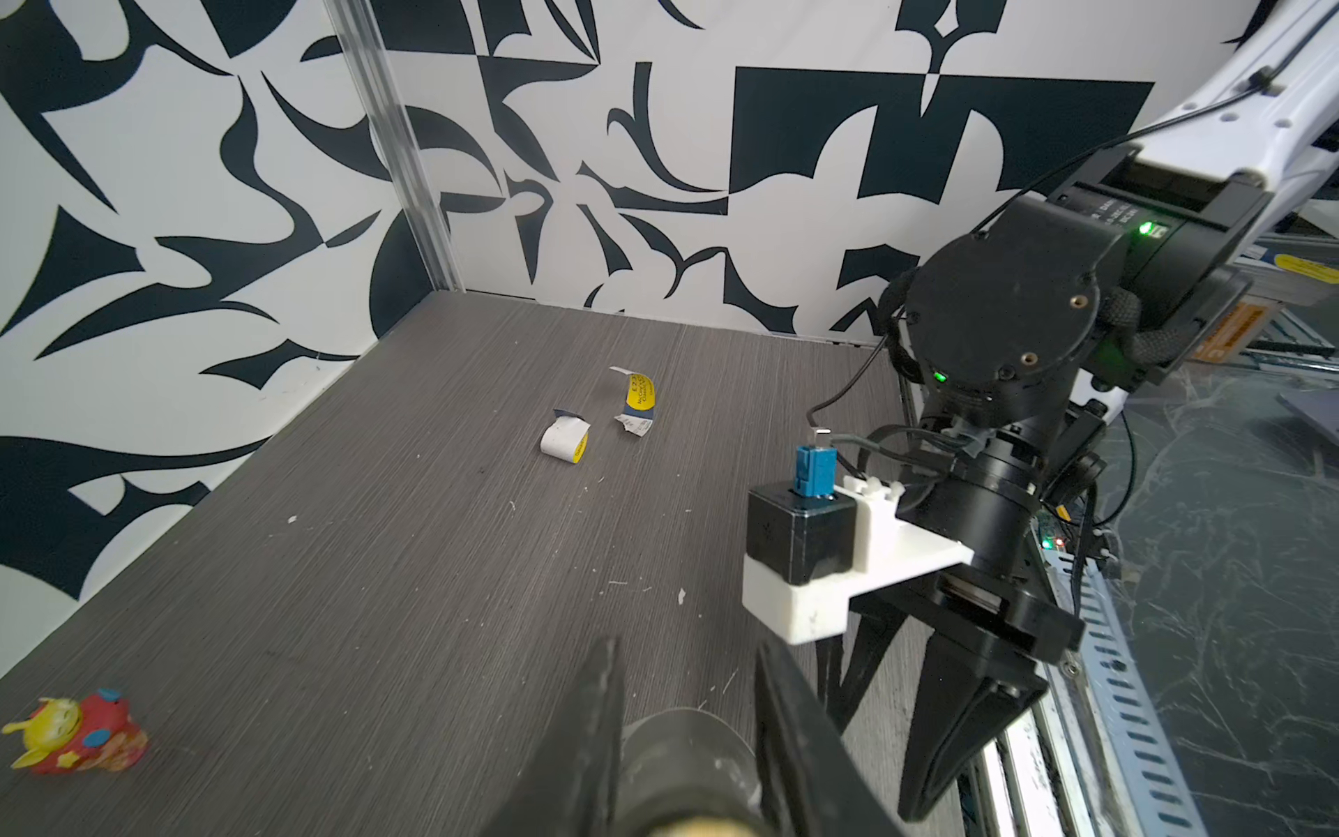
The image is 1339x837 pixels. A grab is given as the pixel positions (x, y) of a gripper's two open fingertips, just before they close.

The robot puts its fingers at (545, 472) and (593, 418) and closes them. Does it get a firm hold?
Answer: Yes

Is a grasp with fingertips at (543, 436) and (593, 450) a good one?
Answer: Yes

